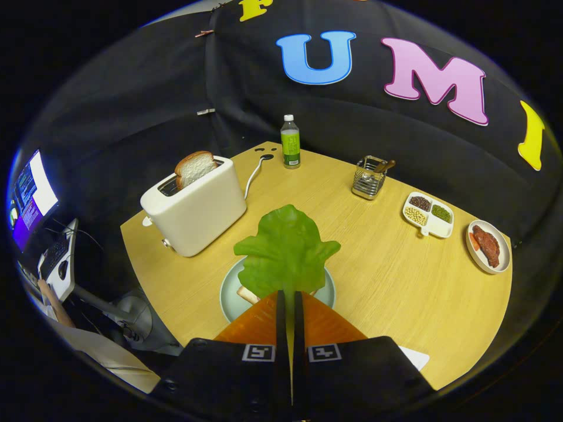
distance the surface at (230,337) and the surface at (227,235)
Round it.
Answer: About 39 cm.
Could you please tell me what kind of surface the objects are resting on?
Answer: They are resting on a light wood-grain table.
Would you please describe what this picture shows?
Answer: A gripper holds a green leaf over a plate, with a toaster, a bottle, a small wire basket and dishes of food arranged around it.
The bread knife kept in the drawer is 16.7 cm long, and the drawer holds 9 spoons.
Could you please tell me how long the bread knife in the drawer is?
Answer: 16.7 cm
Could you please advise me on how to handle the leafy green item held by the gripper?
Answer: Hold it gently with light pressure so that it doesn't tear or get crushed.
